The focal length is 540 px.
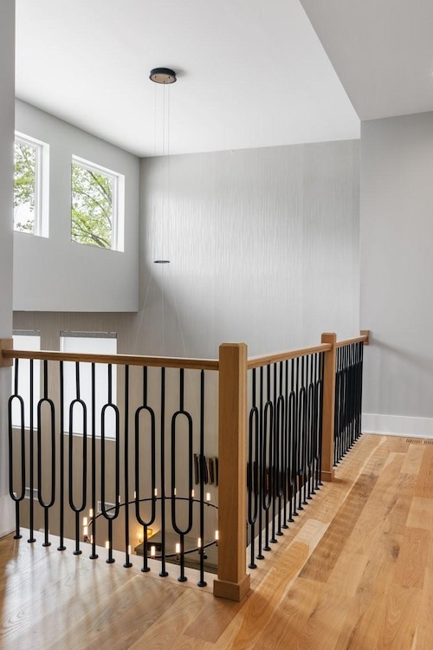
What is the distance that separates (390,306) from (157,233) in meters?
3.37

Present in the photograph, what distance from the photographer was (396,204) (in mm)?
4549

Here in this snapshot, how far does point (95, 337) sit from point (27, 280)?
5.83ft

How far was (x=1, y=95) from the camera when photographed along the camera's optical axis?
2423 mm

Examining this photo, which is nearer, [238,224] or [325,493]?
[325,493]

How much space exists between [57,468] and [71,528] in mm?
1010

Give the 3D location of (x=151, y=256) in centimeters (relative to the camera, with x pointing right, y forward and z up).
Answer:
(-82, 692, 87)

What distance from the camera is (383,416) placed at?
4.57 m

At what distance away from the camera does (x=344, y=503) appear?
2896 millimetres

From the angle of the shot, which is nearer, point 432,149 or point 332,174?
point 432,149

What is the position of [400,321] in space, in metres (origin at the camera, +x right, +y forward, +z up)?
(1.55, 4.52, 0.03)

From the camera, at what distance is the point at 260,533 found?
7.84ft

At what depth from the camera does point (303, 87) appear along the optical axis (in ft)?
15.2

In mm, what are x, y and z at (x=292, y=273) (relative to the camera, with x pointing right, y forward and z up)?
(875, 6222, 594)

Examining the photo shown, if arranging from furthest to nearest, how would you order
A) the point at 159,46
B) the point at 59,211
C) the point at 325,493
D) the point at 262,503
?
the point at 59,211
the point at 159,46
the point at 325,493
the point at 262,503

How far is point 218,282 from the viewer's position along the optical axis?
21.5 ft

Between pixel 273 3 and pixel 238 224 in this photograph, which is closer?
pixel 273 3

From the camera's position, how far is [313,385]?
3176 millimetres

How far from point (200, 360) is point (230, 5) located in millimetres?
2572

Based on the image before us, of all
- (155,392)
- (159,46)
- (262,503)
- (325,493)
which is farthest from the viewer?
(155,392)

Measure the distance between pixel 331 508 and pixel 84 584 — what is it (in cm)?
136

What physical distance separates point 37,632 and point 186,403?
4921mm

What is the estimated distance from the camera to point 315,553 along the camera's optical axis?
232 cm
